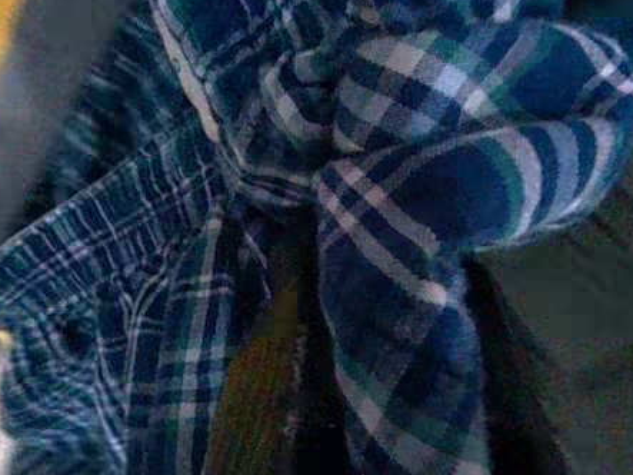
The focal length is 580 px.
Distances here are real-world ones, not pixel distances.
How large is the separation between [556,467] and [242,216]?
0.07 meters

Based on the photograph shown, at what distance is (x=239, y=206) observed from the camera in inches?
4.00

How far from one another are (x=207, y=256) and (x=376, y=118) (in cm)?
4.7

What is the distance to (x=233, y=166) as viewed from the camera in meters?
0.10

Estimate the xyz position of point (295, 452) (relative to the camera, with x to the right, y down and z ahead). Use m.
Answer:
(-0.002, 0.020, 0.055)

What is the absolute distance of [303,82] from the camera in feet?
0.27

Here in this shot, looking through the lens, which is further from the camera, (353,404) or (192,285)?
(192,285)

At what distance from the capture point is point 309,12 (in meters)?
0.09

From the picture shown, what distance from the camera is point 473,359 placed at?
56 millimetres

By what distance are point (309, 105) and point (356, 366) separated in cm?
3.9

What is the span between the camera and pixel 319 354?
0.06m

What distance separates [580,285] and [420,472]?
0.49 m

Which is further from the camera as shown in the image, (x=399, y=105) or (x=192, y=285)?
(x=192, y=285)

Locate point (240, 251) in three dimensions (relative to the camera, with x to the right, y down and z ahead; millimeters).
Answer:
(-13, 2, 101)

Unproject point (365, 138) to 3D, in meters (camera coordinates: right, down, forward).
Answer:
(0.006, -0.012, 0.069)

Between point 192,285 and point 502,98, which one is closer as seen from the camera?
point 502,98

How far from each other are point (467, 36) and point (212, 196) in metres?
0.07

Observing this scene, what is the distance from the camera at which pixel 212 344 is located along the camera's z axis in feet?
0.32

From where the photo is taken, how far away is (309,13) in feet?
0.29

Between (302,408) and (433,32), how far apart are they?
0.150 ft

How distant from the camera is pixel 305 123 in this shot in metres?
0.08
